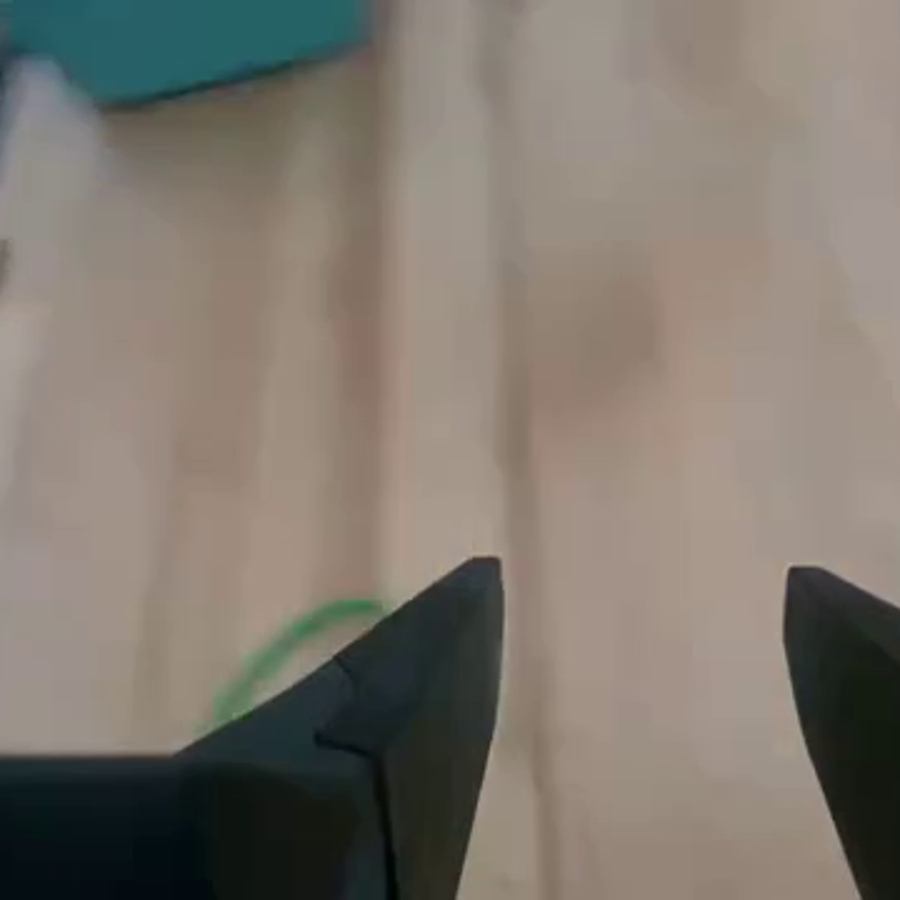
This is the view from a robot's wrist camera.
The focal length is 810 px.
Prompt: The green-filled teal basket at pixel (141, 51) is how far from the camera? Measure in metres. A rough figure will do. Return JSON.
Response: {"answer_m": 0.33}

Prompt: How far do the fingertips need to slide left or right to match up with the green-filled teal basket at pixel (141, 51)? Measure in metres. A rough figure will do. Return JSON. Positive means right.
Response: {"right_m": -0.19}

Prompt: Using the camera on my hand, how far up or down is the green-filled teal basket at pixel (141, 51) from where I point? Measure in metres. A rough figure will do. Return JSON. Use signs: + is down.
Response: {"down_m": -0.09}

